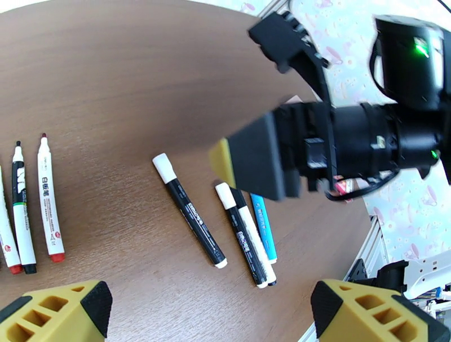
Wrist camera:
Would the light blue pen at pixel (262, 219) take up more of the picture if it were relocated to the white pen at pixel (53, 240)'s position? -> yes
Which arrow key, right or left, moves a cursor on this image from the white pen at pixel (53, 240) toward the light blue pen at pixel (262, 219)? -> right
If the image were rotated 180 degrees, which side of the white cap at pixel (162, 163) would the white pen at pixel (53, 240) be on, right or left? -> right
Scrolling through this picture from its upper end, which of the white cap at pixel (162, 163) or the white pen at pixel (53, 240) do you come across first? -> the white cap
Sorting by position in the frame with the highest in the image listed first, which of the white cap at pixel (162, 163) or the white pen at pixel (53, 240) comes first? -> the white cap
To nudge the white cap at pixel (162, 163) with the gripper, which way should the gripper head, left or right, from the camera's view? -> left
